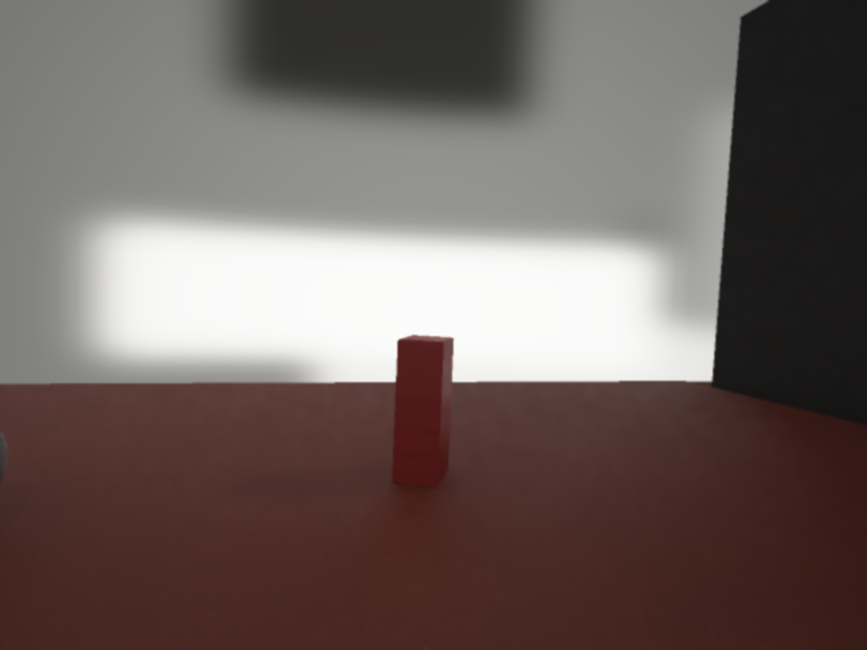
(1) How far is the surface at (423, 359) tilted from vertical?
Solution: Around 0°
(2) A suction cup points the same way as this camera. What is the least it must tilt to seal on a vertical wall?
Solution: Around 4°
